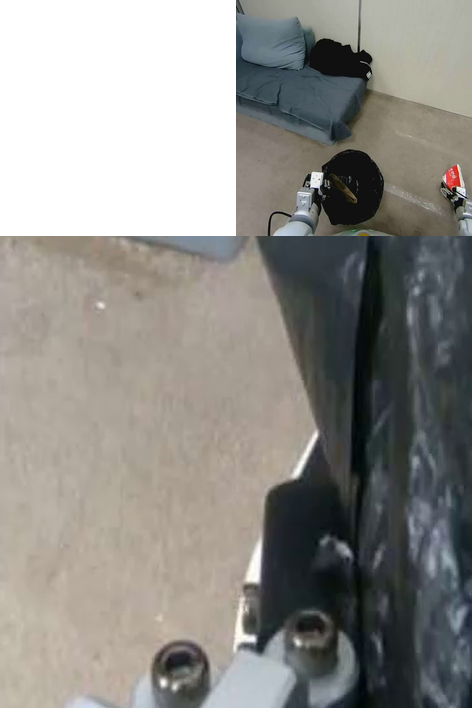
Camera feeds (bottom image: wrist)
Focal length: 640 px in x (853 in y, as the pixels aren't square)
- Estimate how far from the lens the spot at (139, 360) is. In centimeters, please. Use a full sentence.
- The estimated depth of the spot at (139, 360) from the camera is 50.6 cm.
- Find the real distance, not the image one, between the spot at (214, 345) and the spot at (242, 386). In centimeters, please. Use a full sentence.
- The spot at (214, 345) and the spot at (242, 386) sit about 3.7 cm from each other.
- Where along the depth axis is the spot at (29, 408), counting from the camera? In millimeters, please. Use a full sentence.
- From the lens, the spot at (29, 408) is about 497 mm away.
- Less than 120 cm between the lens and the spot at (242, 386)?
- yes
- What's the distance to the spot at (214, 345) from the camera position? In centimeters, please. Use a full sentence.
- Measured from the camera, the spot at (214, 345) is 50.5 cm away.
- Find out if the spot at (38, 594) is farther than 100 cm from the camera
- no
